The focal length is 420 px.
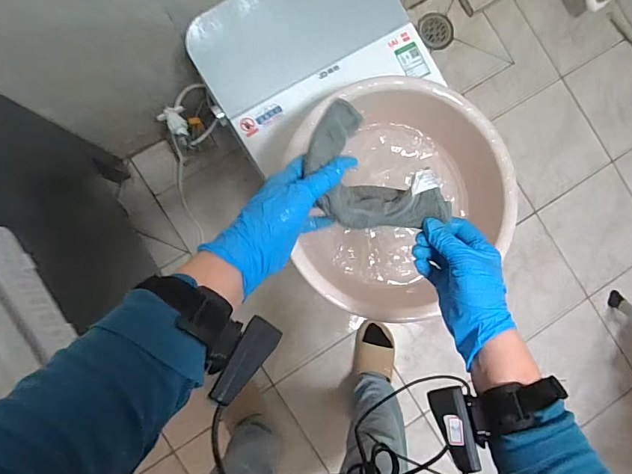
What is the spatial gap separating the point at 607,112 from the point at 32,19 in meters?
1.378

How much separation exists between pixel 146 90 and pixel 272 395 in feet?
2.659

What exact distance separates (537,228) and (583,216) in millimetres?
154

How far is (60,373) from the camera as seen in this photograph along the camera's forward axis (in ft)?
0.817

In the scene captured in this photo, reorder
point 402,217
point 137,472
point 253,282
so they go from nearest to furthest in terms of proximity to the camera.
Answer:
point 253,282 → point 402,217 → point 137,472

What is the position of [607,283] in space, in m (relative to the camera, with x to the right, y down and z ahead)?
(0.884, 0.142, 1.198)

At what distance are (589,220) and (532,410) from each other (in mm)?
1097

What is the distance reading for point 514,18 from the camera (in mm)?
1194

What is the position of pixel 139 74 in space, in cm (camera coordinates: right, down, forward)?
(-35.5, -33.1, 89.9)

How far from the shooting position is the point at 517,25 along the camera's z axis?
3.929 feet

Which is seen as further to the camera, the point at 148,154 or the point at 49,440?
the point at 148,154

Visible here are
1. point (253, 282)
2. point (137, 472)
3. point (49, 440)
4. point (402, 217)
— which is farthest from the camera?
point (137, 472)

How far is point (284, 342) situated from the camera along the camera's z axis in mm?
1180

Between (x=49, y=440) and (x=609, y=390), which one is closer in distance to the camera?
(x=49, y=440)

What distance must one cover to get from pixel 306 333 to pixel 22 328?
0.820 metres

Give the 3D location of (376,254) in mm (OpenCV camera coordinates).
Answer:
(108, 31, 735)

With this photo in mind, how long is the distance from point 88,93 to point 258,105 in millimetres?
367

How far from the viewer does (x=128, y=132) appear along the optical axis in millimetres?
1083

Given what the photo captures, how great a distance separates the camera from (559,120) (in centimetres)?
118.5

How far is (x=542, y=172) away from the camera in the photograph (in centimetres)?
118.2

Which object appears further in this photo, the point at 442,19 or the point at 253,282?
the point at 442,19

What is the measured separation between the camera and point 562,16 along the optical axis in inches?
47.33

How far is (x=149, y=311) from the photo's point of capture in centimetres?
28.9
